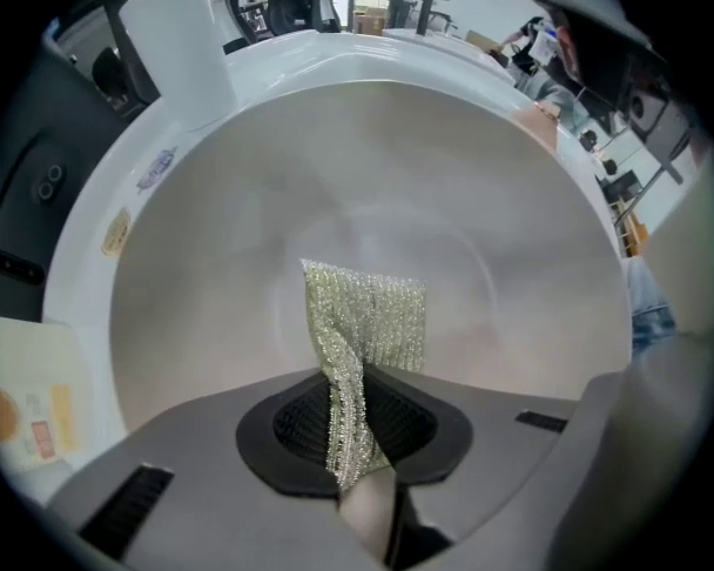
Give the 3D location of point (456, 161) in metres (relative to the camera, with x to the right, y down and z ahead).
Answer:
(0.092, -0.114, 0.131)

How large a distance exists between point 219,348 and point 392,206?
19.7cm

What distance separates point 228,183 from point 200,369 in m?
0.155

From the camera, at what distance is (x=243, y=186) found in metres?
0.108

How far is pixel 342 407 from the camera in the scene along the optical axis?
91 mm

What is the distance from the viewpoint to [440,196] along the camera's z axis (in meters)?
0.147

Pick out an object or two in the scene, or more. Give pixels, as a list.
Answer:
- mesh scrubber [371,310]

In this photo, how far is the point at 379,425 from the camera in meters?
0.082

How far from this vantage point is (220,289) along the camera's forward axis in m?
0.119

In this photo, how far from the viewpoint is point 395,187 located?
0.492 feet

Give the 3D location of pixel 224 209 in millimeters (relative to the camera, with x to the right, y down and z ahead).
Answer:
(-96, -56, 105)

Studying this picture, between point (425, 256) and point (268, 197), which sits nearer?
point (268, 197)

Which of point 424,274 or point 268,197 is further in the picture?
point 424,274

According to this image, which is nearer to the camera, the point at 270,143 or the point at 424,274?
the point at 270,143

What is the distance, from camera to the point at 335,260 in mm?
149

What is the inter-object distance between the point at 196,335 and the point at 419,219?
0.223m

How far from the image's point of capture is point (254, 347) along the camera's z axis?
12.8cm

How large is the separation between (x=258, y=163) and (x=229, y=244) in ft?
0.219
